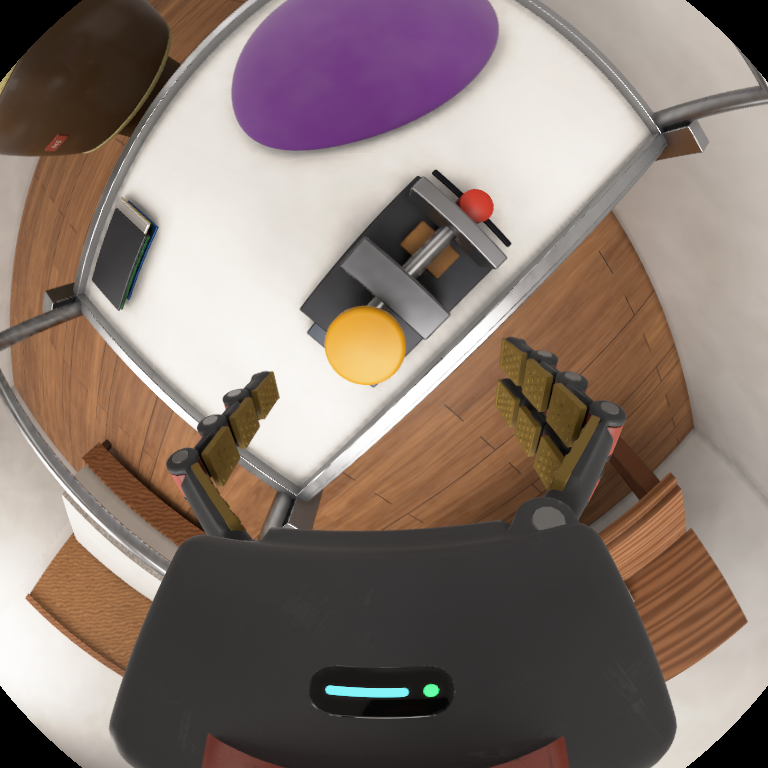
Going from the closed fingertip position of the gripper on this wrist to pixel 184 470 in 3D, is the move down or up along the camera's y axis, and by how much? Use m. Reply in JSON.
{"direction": "down", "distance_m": 0.036}

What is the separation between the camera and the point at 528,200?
0.736 ft

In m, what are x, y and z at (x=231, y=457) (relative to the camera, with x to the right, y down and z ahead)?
(-0.066, 0.032, 0.113)

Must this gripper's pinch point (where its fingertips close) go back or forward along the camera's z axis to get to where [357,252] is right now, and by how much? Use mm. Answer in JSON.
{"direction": "forward", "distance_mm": 34}

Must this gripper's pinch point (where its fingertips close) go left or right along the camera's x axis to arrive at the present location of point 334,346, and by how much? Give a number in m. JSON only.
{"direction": "left", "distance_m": 0.037}

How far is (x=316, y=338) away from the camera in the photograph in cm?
28.4

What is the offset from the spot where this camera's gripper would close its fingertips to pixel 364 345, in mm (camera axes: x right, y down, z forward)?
(-16, -24, 39)

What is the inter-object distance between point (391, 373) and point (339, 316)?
0.056 meters

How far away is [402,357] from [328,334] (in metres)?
0.056

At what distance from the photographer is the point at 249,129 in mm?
187

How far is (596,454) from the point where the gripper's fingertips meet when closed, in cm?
11.9

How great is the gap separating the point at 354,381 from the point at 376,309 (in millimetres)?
57

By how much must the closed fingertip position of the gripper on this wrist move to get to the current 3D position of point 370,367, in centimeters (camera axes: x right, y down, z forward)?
(-1.2, -0.8, 4.6)

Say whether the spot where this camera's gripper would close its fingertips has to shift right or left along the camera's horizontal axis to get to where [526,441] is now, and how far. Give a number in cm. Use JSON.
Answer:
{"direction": "right", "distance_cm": 6.8}

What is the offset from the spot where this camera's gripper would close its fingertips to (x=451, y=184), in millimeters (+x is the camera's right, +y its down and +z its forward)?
(53, -158, 27)

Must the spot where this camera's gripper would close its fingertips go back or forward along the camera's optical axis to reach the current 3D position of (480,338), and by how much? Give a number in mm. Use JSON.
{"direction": "forward", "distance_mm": 101}

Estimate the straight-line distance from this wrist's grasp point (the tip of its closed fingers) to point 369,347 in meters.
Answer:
0.047

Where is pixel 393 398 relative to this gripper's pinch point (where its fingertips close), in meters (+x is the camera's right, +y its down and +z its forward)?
(0.009, 0.019, 0.148)

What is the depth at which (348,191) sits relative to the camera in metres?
0.232

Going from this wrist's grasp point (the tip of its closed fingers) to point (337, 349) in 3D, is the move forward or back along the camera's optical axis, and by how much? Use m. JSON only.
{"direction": "forward", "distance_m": 0.042}
